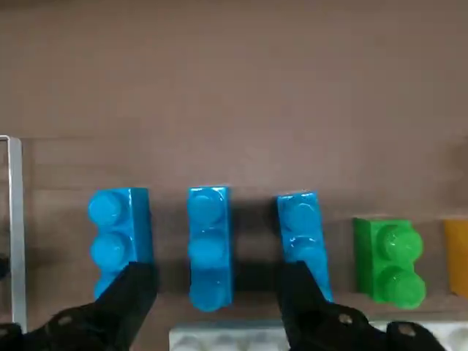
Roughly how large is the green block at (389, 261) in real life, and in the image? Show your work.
Physical size ≈ 6.1 cm
Edge pixels: (387, 220), (392, 304)
Size in the image = √((392 − 387)² + (304 − 220)²) = 84 px
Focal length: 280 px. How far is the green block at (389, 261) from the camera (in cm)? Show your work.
Distance = focal length × physical size / size in the image = 280 × 6.1 / 84 = 20.3 cm
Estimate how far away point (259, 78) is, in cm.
26.7
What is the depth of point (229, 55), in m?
0.270
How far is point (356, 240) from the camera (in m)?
0.248
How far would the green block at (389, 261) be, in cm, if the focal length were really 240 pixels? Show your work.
Distance = focal length × physical size / size in the image = 240 × 6.1 / 84 = 17.4 cm
